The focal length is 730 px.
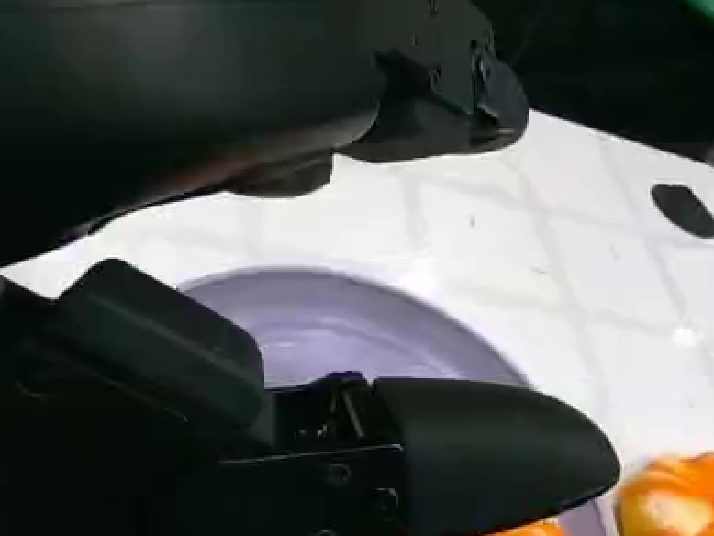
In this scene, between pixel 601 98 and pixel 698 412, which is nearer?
pixel 698 412

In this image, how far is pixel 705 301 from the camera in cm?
46.3

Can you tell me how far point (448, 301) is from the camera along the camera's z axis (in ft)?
1.216

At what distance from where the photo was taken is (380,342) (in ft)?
1.022

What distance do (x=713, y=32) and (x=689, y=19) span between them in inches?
1.37

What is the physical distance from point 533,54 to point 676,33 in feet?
0.526

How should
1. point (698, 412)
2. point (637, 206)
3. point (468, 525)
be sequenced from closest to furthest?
1. point (468, 525)
2. point (698, 412)
3. point (637, 206)

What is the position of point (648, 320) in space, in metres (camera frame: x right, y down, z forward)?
(0.175, 0.032, 0.424)

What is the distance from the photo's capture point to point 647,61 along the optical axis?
774 millimetres

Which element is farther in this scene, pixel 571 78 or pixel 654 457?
pixel 571 78

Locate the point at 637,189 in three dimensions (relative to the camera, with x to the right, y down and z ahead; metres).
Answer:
(0.211, -0.059, 0.539)

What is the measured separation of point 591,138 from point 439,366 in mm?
332

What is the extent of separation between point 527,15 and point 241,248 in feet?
1.653

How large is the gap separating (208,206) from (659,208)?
1.130ft

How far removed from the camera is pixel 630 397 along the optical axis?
36.9 cm

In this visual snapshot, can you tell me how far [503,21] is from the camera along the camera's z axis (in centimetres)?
72.4

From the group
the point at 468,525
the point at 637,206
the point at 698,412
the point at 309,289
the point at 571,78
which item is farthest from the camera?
the point at 571,78

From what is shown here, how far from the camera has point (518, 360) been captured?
35.8 centimetres

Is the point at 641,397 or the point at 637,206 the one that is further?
the point at 637,206

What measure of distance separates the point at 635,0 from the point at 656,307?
43.7cm

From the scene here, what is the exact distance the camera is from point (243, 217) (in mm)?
360

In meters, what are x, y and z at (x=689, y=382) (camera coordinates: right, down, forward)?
(0.188, 0.065, 0.396)

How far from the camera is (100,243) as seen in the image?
316 millimetres
